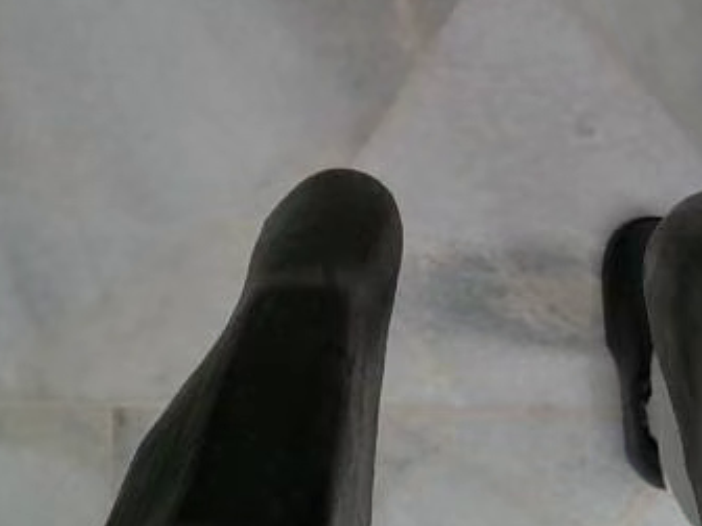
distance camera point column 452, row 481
25.6 in
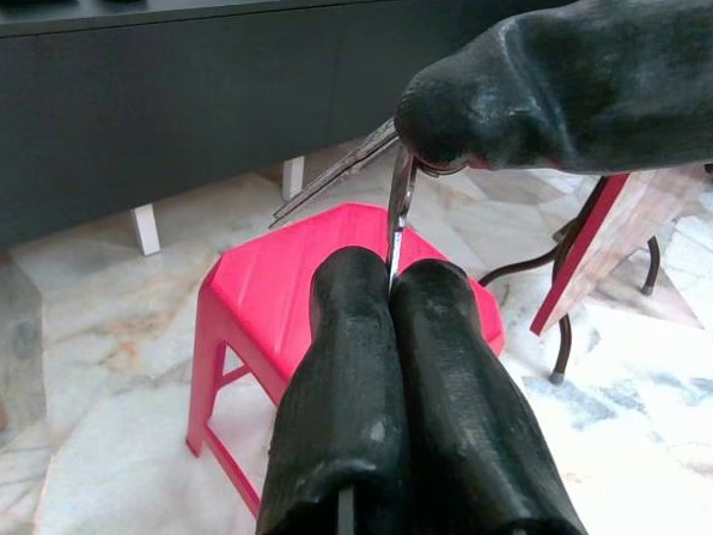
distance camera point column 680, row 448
38.7 in
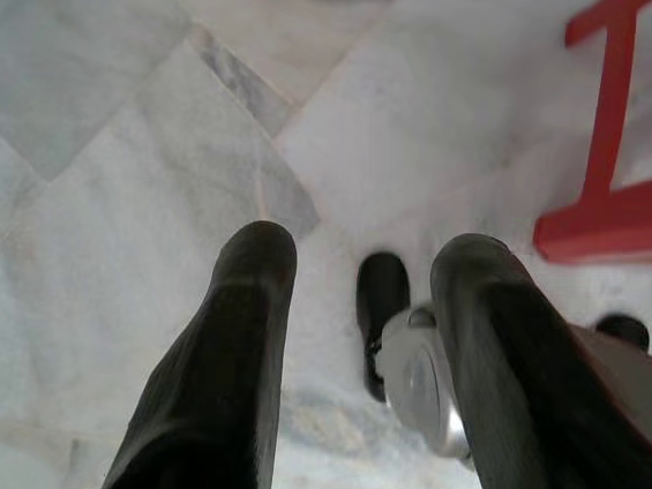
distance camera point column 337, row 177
25.4 in
